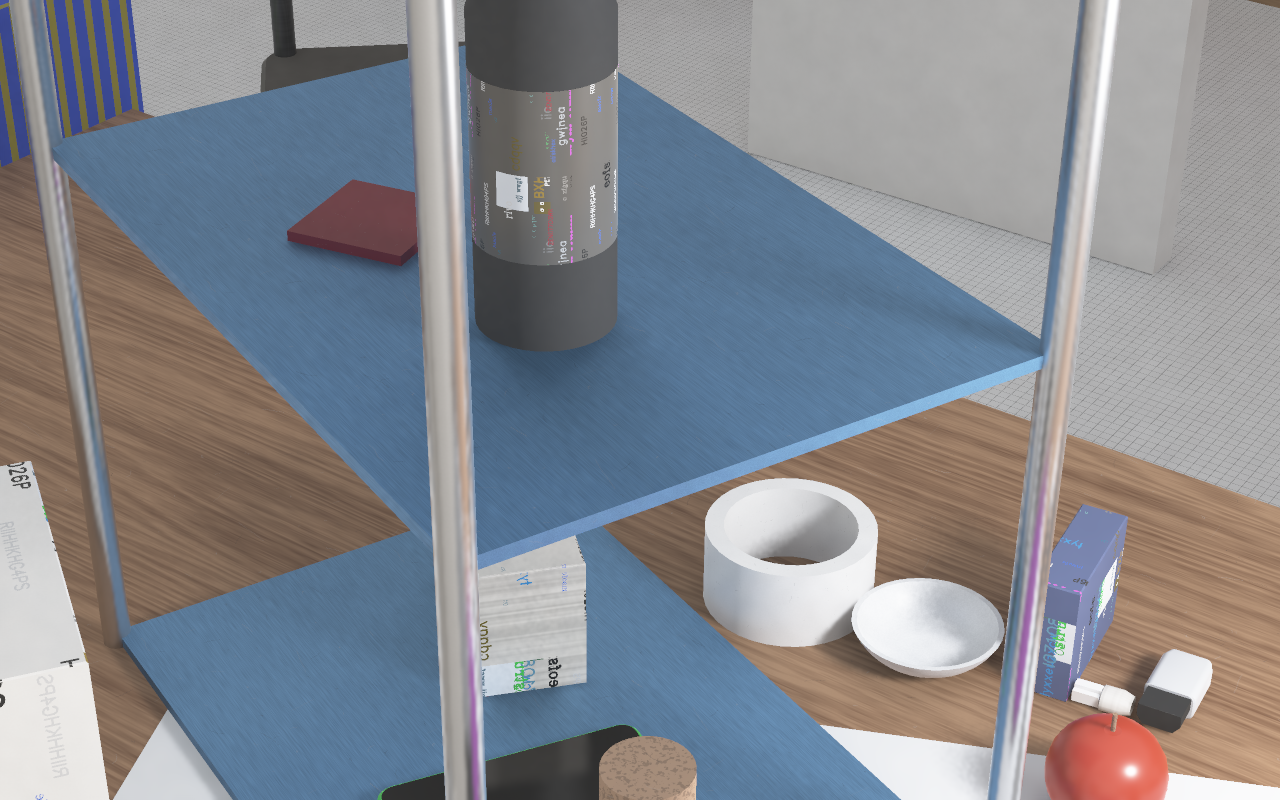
Which is nearer in depth, point (720, 255) or the bowl at (927, 627)?
point (720, 255)

Which is nearer in depth, point (218, 46) or the plug at (1103, 697)?
the plug at (1103, 697)

Which is nearer in depth, point (536, 798) or point (771, 543)?
point (536, 798)

Roughly how far is the bowl at (927, 627) from the plug at (1103, 697) in the actual scene? Give it in metres.
0.11 meters

I need the actual distance from point (628, 661) to point (218, 46), not the on-screen one. Give it in metres.
3.03 meters

How far back from the lens is point (628, 661)? Give it in metres.
1.22 meters

i need the depth for point (1137, 694)
Give it in metres.
1.21 meters

Tell me if point (481, 618) is beyond 2.3 meters from the camera.
nope

